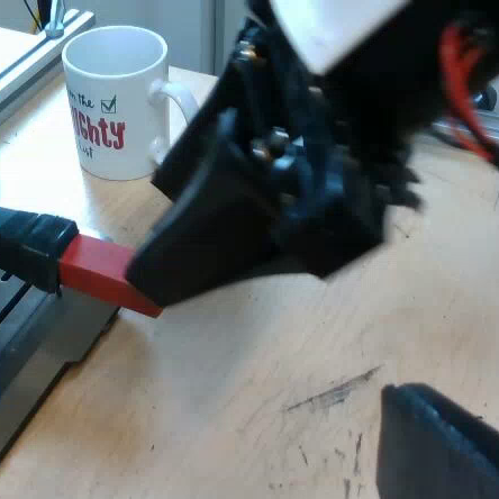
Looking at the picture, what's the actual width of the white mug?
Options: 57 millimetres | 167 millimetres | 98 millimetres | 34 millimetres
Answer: 98 millimetres
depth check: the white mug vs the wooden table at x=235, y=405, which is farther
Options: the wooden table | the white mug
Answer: the white mug
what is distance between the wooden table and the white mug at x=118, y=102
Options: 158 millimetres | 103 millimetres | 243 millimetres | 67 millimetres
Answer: 243 millimetres
